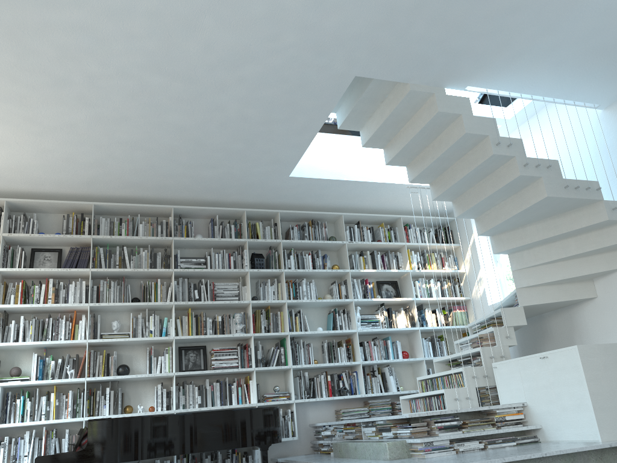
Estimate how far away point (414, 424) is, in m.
4.226
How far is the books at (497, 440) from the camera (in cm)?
417.5
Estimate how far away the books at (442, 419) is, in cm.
422.0
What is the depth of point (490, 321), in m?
5.588
